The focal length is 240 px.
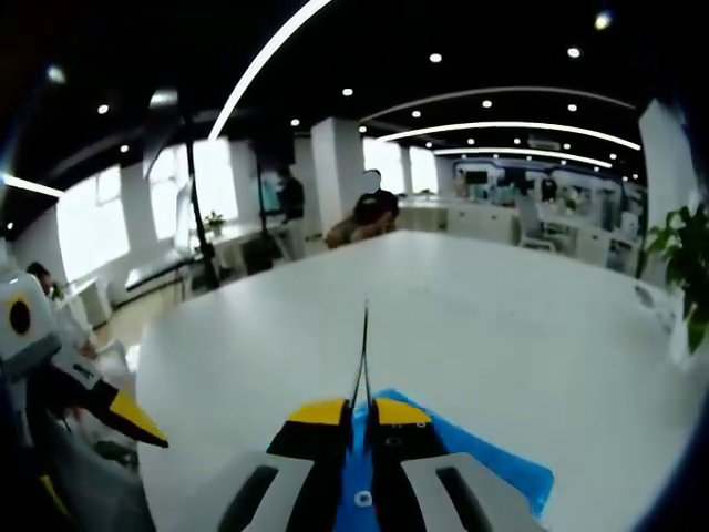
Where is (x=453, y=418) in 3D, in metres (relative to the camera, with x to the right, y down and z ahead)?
(0.101, 0.139, 0.202)

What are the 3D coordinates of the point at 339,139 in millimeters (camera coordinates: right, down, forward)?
(-310, -2555, 3515)

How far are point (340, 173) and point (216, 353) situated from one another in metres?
3.955

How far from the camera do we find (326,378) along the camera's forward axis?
0.282 metres

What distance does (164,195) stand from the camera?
8.891 feet

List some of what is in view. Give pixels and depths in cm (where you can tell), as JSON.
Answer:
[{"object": "blue container", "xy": [493, 457], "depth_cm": 11.4}, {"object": "tweezers", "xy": [362, 349]}]

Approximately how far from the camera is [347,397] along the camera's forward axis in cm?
25.0

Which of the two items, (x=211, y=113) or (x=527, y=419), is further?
(x=211, y=113)

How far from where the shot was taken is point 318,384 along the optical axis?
27.3cm

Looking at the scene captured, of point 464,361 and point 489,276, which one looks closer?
point 464,361

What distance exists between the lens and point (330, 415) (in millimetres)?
82

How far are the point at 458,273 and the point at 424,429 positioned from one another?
0.568 metres

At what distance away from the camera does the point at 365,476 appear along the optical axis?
15.2cm

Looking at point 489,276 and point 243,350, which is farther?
point 489,276

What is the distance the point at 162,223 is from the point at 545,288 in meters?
4.527

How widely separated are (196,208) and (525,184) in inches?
221.17

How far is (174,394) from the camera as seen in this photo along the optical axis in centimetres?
23.8

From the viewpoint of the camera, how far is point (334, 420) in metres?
0.078
